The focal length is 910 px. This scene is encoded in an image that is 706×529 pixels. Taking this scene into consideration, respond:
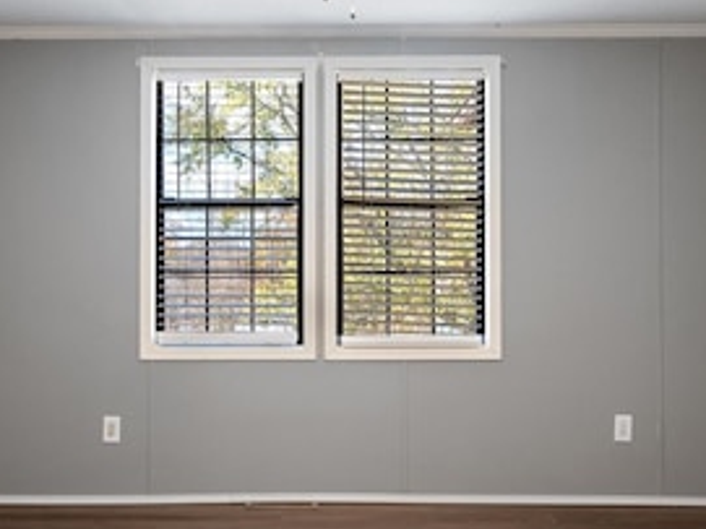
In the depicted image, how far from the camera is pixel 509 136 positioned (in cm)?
460

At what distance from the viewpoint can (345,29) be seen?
453 centimetres

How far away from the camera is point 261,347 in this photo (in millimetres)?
4561

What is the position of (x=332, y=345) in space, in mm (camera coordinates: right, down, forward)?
(-107, 405, 4553)

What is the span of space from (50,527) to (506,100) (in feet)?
9.78

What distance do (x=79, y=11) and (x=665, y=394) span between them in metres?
3.38

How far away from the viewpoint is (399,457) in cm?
454

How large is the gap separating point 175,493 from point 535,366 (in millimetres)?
1903

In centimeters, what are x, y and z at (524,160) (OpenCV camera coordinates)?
(86, -52, 460)

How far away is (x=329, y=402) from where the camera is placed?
4553 millimetres

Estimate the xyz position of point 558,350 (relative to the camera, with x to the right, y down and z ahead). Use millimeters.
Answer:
(1023, 430, 4575)

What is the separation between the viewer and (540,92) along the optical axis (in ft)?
15.1

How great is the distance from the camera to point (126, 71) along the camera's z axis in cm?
456

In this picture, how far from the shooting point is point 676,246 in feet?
15.1

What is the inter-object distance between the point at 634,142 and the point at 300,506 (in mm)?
2448

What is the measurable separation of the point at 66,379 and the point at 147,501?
2.40 ft

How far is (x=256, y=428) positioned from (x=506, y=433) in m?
1.25

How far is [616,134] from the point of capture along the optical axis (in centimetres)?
460
